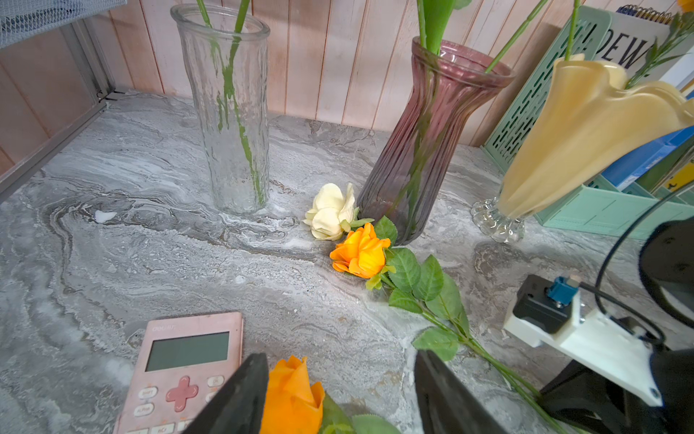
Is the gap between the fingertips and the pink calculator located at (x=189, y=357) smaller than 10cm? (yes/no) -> No
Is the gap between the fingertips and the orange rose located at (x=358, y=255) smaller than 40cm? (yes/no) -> Yes
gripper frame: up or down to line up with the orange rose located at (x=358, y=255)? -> Down
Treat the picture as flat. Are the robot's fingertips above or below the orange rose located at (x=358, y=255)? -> Below
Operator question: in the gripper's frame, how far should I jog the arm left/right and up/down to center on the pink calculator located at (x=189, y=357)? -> Left 12.6cm; down 9.7cm
